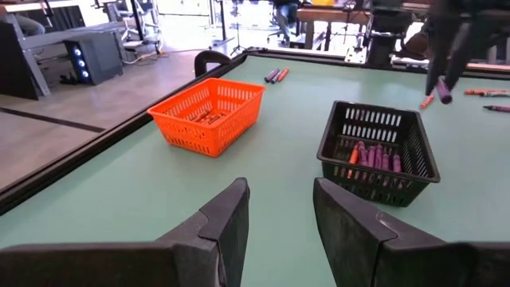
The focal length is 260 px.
Question: Which of the gripper's sides, right or left, faces the purple crayon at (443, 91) from the wrist camera's view?
Answer: Right.

Question: Which of left or right would make the claim 'the purple crayon isn't on the gripper's ___' the truth, judging by the camera view?
Answer: Left.

